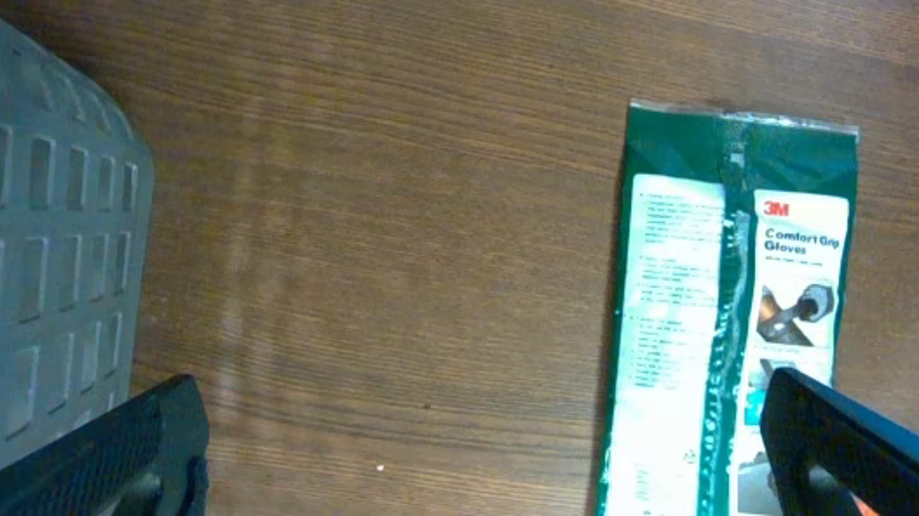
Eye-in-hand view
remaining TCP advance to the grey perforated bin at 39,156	0.114 m
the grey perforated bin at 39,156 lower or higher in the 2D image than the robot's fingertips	Higher
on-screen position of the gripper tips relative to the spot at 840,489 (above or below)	Above
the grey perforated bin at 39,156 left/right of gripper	Left
